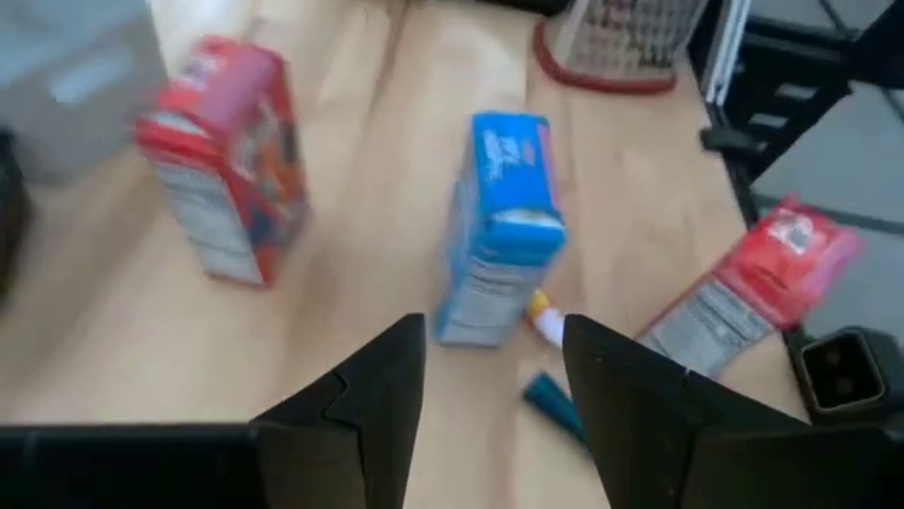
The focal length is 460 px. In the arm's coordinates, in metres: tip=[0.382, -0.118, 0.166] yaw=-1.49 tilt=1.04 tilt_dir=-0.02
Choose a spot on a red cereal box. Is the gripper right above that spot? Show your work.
Red cereal box: at (215, 132)
Where the gripper would land: (421, 494)
Gap right in the picture: about -0.107 m
Gap up in the picture: about 0.109 m
Picture right, in the arm's axes = (cos(yaw), sin(yaw)) = (cos(-1.49), sin(-1.49)) = (0.081, -0.997)
Picture up, in the arm's axes = (-sin(yaw), cos(yaw)) = (0.997, 0.081)
Move = gap right * picture right + gap up * picture up = -0.107 * (0.081, -0.997) + 0.109 * (0.997, 0.081) = (0.100, 0.116) m
Target = tip + move = (0.382, -0.118) + (0.100, 0.116) = (0.482, -0.002) m
Distance to move = sqrt(0.100^2 + 0.116^2) = 0.153 m
Lined up (within 0.02 m)? 0.153 >= 0.02, so no
